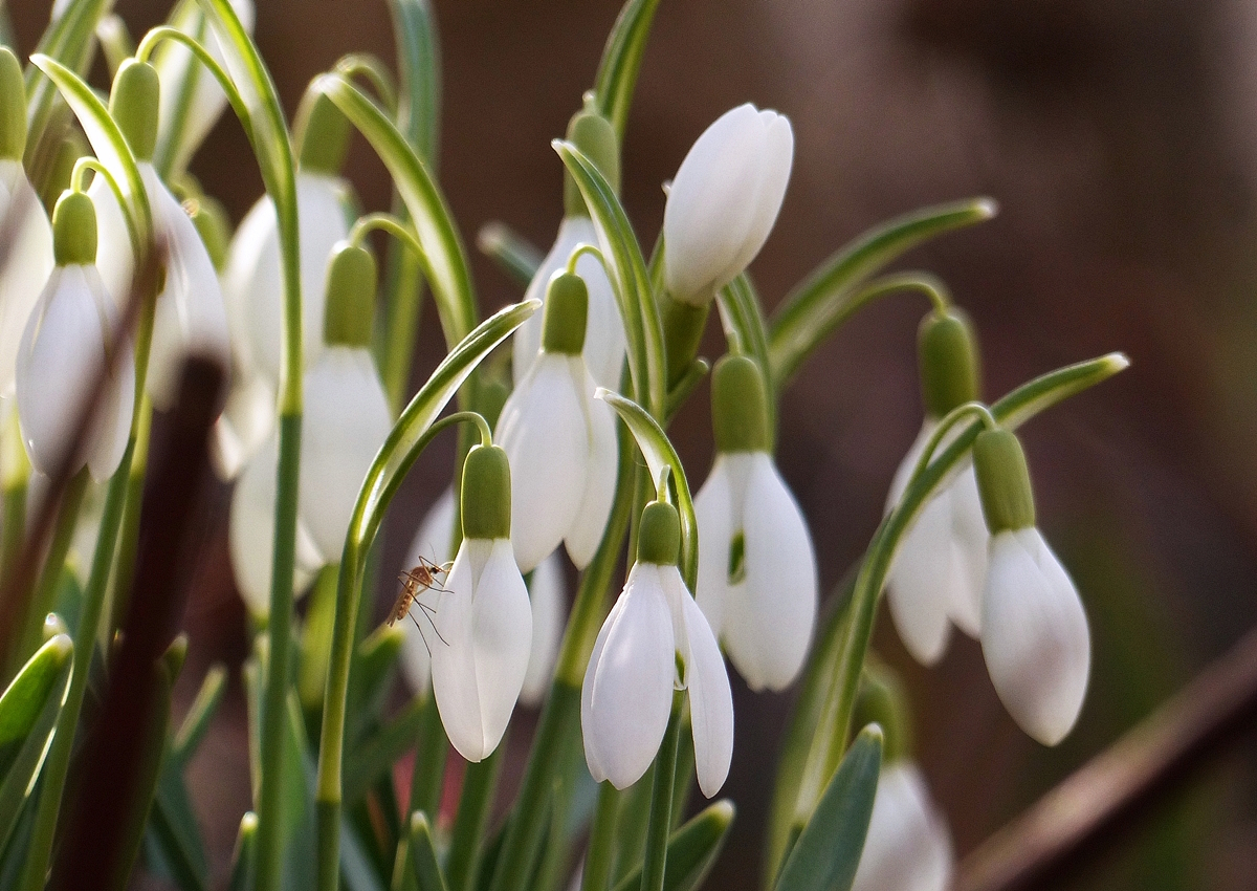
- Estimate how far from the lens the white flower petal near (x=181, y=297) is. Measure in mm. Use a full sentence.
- The range from the camera to the white flower petal near (x=181, y=297) is 141 millimetres.
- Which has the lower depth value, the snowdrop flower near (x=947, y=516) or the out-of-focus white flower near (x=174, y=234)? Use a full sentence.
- In the comparison between the snowdrop flower near (x=947, y=516) and the out-of-focus white flower near (x=174, y=234), the closer to the camera is the out-of-focus white flower.
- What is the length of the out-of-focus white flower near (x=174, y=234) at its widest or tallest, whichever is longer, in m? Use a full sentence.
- The estimate for the length of the out-of-focus white flower near (x=174, y=234) is 0.027 metres.
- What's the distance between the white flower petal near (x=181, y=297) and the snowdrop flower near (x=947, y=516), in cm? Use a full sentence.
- The distance separating the white flower petal near (x=181, y=297) and the snowdrop flower near (x=947, y=516) is roughly 7.1 centimetres.
